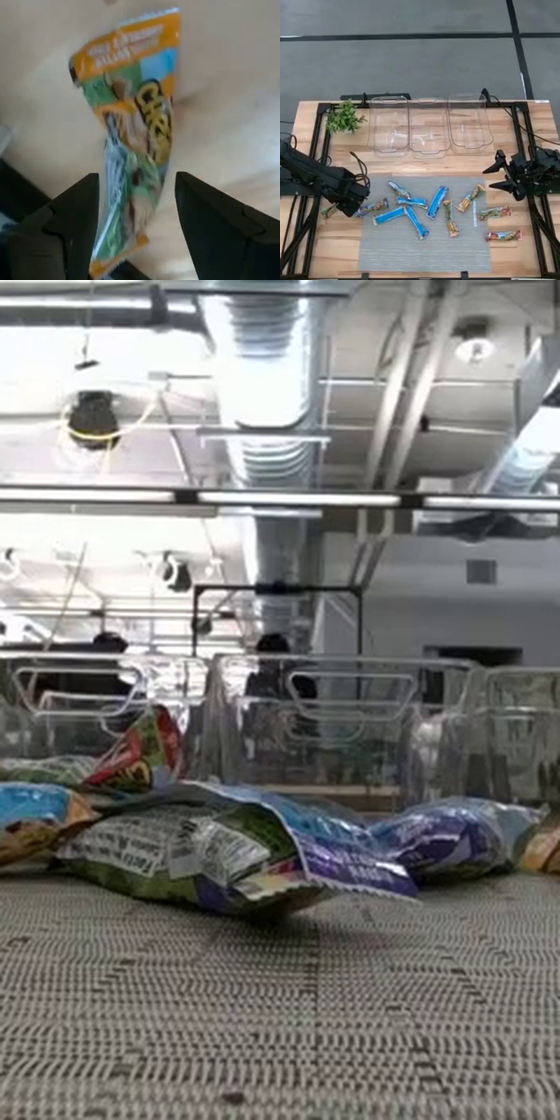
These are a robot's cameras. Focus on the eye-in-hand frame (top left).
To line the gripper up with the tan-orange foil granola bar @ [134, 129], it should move 0cm to the left and 2cm up.
